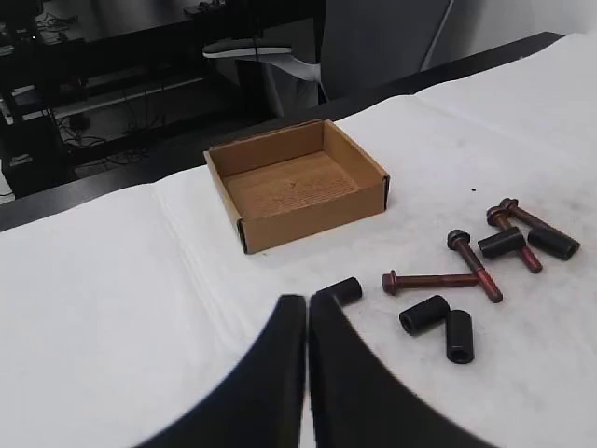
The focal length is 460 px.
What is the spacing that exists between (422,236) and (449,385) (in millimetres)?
151

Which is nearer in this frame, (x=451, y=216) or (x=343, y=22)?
(x=451, y=216)

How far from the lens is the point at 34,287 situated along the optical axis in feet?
1.372

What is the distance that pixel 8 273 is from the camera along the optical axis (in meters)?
0.438

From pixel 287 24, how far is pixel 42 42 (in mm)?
671

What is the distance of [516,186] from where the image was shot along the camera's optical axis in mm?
470

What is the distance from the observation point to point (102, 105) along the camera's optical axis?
2469mm

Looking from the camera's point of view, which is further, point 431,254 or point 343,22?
point 343,22

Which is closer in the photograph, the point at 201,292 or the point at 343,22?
the point at 201,292

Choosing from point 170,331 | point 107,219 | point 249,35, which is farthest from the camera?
point 249,35

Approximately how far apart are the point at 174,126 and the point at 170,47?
906 mm

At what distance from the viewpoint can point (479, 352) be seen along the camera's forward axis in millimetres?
315

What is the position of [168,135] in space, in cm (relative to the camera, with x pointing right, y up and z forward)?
(-60.0, 31.4, 211.8)

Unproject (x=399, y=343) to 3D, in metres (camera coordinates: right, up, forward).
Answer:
(0.071, -0.099, 0.327)

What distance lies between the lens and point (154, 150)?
2.106 metres

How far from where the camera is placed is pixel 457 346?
30.6 centimetres

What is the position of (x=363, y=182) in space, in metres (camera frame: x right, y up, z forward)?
(0.067, 0.023, 0.480)

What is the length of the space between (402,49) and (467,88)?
37.7cm

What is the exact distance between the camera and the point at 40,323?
38.0cm

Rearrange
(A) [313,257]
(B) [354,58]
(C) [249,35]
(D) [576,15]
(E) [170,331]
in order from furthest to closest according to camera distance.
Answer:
(C) [249,35] → (B) [354,58] → (D) [576,15] → (A) [313,257] → (E) [170,331]

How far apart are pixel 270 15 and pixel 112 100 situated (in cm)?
149.2

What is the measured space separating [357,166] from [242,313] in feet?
0.672

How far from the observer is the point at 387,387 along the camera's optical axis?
0.246 ft
